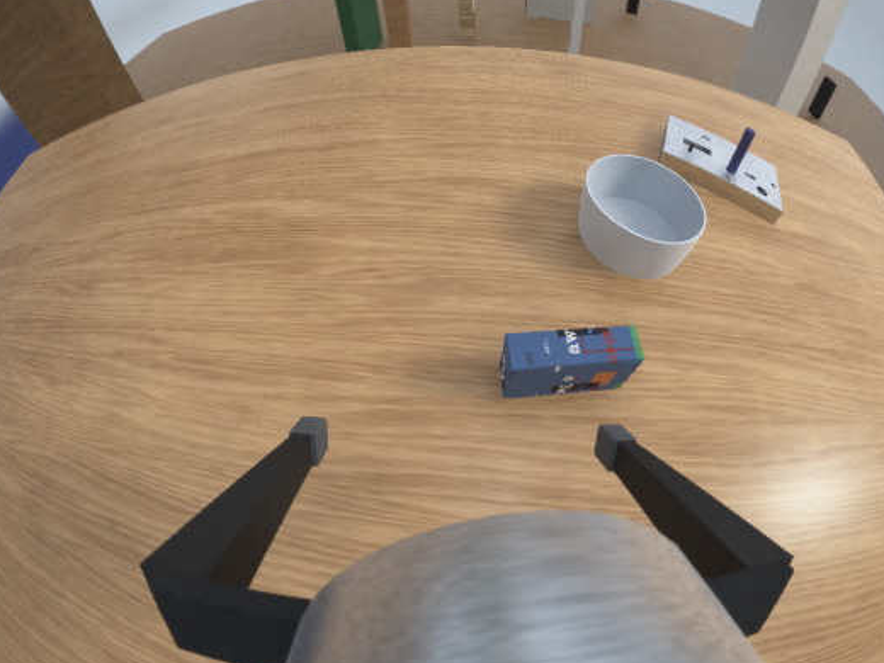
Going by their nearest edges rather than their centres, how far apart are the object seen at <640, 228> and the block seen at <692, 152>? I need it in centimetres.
approximately 7.2 cm
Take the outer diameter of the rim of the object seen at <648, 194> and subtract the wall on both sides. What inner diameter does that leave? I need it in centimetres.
approximately 9.9 cm
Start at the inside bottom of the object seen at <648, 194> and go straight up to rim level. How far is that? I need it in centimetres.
approximately 4.7 cm
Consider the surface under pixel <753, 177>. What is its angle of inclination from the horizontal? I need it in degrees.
approximately 0°
